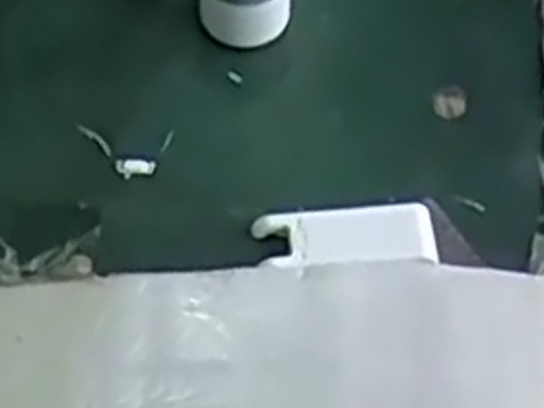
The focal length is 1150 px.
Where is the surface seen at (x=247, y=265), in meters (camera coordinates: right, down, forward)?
(-0.014, 0.035, 0.664)

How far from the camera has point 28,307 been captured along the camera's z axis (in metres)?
0.634

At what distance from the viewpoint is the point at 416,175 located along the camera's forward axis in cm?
69.8

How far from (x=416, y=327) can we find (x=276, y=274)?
0.271 feet

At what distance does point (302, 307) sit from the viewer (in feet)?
2.111

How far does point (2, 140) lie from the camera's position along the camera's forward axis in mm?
712

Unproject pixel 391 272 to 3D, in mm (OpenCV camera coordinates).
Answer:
(67, 39, 655)

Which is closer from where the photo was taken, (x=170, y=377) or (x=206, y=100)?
(x=170, y=377)

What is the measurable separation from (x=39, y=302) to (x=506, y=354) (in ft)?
0.851

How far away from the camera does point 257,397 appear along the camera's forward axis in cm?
61.3

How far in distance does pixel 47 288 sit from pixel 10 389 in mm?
67

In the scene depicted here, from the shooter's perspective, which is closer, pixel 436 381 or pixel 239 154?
pixel 436 381

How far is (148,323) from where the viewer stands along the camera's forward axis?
2.068 ft

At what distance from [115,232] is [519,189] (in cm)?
24.1

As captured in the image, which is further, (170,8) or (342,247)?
(170,8)

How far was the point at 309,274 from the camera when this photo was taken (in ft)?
2.141

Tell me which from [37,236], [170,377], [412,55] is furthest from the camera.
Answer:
[412,55]

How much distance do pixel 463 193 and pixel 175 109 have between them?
0.184m

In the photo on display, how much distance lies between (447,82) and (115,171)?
0.213 metres

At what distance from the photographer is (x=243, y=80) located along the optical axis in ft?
2.453

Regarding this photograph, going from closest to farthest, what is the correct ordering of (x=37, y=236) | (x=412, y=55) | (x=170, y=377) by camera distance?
1. (x=170, y=377)
2. (x=37, y=236)
3. (x=412, y=55)

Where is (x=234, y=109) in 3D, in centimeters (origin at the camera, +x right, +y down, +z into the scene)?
(-2.4, -6.0, 73.4)

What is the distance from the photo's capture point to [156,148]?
712mm
